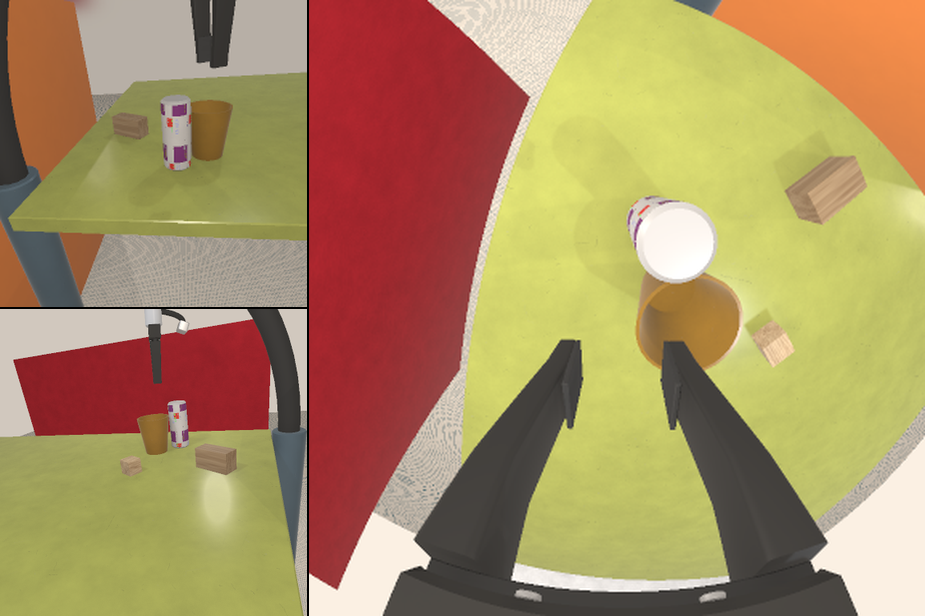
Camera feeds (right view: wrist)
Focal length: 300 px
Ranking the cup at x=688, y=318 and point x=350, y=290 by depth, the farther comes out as point x=350, y=290.
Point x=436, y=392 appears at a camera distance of 1142 millimeters.
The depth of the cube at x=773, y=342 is 321 millimeters.
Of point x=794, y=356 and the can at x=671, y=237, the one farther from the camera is point x=794, y=356.
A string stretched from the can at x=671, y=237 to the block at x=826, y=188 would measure 208 millimeters.
